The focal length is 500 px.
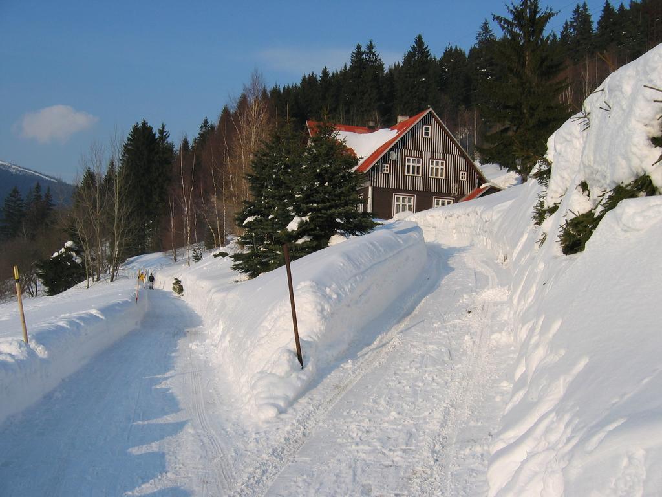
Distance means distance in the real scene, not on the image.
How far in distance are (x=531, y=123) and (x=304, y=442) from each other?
1136 inches

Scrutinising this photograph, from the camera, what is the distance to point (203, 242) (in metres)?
48.7

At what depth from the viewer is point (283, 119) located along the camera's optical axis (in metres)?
23.6

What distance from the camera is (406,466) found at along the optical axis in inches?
202

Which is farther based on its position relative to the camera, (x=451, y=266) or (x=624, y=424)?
(x=451, y=266)

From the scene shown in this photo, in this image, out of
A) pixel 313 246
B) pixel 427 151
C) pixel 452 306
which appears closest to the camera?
pixel 452 306

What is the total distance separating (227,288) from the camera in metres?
16.8

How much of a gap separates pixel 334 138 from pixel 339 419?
12265 mm

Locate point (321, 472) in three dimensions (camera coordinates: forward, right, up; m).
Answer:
(5.17, -0.10, -2.31)

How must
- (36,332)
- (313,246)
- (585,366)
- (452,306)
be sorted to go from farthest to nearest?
(313,246)
(452,306)
(36,332)
(585,366)

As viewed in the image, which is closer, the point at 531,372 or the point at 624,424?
the point at 624,424

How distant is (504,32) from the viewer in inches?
1265

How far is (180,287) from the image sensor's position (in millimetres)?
28312

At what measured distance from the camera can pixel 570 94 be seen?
1693 inches

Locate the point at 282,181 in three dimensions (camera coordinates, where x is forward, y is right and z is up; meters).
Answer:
(19.41, -1.89, 2.60)

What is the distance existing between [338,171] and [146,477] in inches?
494

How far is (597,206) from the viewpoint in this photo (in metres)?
7.40

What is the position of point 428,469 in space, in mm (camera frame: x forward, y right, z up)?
(5016, 982, -2214)

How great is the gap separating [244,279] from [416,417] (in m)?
14.7

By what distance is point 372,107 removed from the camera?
234 ft

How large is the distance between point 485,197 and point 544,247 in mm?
19431

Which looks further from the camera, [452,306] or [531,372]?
[452,306]

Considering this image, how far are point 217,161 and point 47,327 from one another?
137 feet
